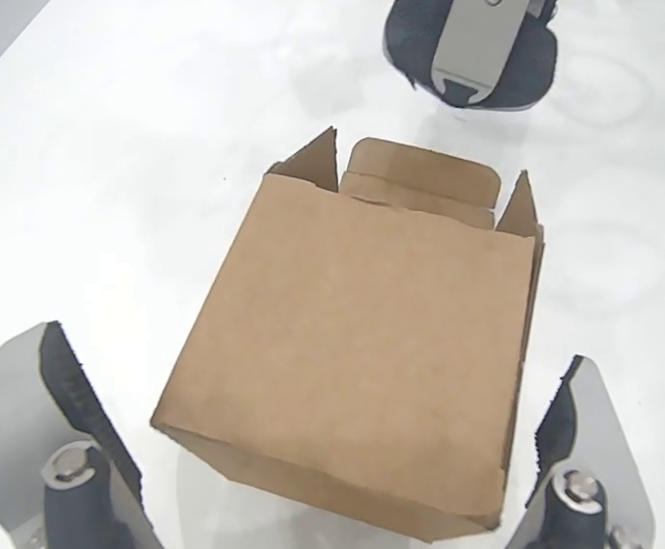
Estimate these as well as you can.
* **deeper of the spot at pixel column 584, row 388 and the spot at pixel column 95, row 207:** The spot at pixel column 95, row 207
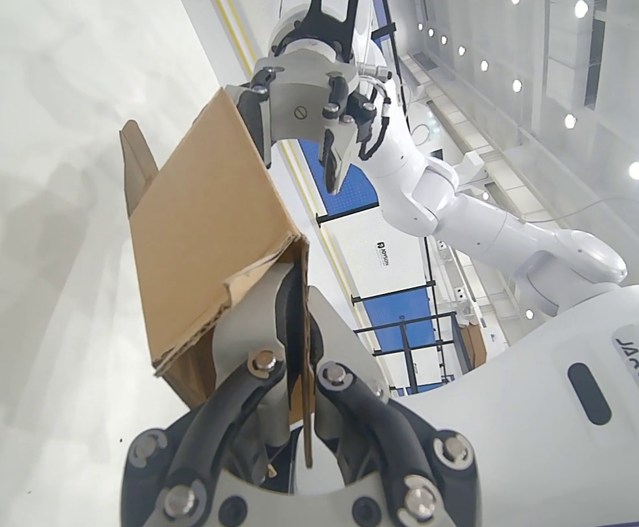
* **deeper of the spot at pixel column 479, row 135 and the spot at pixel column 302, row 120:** The spot at pixel column 479, row 135
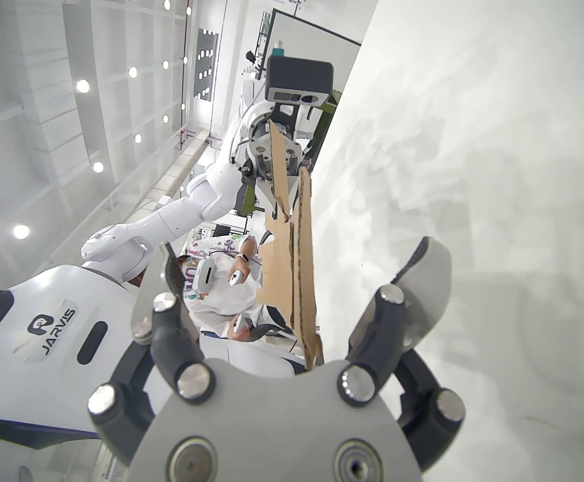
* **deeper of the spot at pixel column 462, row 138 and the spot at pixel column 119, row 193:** The spot at pixel column 119, row 193
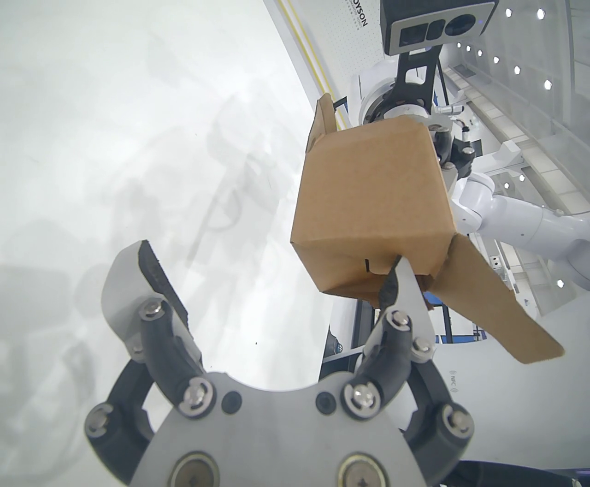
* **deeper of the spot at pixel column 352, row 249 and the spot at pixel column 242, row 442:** The spot at pixel column 352, row 249
